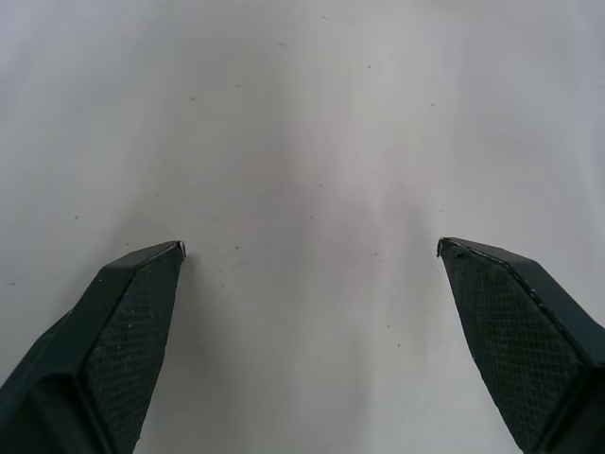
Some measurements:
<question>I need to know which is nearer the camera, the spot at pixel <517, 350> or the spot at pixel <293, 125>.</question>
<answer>The spot at pixel <517, 350>.</answer>
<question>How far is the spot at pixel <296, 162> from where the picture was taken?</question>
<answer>About 0.125 m.</answer>
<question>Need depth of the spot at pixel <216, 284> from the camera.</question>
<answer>About 0.105 m.</answer>
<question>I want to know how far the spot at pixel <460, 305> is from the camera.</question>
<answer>About 0.091 m.</answer>
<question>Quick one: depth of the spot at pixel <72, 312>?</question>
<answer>About 0.062 m.</answer>
